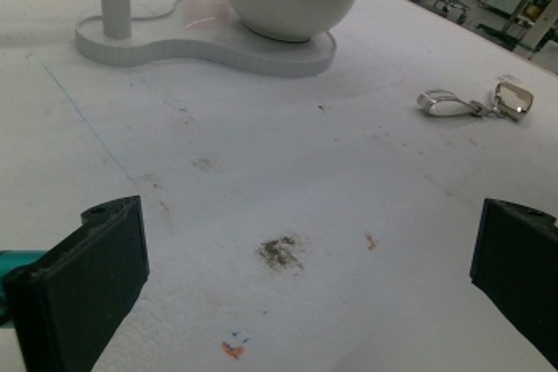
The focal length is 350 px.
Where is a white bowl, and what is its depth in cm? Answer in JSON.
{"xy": [289, 20], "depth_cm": 30.3}
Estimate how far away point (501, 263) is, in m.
0.09
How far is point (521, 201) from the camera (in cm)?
26.6
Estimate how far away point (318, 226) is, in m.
0.20
